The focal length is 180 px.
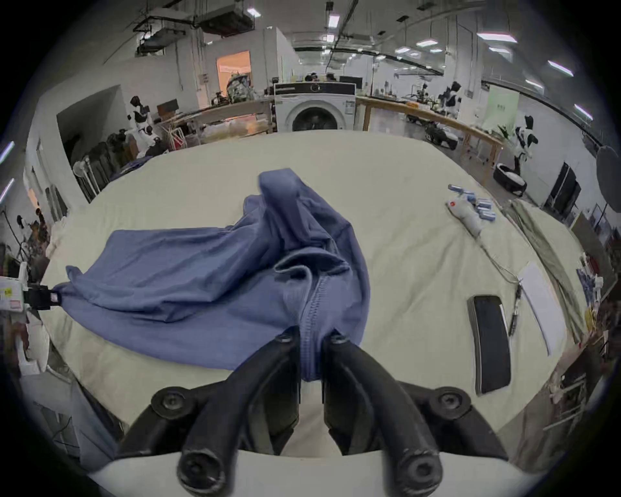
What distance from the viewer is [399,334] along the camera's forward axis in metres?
0.206

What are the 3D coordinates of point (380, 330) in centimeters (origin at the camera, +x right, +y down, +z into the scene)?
(9.0, 10.6, 21.3)

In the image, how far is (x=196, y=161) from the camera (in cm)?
63.0

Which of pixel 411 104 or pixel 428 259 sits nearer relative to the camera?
pixel 428 259

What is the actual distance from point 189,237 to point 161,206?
1.026 feet

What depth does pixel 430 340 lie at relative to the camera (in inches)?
7.65

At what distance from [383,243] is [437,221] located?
0.553ft

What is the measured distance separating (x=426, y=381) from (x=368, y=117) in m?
1.621

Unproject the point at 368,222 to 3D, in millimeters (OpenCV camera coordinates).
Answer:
(114, -50, 344)

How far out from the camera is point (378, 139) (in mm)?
742

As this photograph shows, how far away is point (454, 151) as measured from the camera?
2830 millimetres

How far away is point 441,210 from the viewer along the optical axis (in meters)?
0.375

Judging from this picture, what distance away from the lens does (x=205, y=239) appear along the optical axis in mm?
250

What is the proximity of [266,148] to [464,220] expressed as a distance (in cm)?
70.3

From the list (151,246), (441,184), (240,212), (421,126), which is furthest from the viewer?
(421,126)

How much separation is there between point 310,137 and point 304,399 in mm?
889

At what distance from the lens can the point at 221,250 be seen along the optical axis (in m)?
0.228

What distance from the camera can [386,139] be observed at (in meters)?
0.746

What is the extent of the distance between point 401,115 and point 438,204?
675.3 centimetres

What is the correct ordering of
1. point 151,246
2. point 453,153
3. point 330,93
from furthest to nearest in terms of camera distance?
point 453,153 → point 330,93 → point 151,246

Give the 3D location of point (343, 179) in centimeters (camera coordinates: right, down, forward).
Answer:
(8.5, -18.1, 45.5)

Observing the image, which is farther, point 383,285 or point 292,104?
point 292,104

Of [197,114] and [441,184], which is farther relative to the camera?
[197,114]
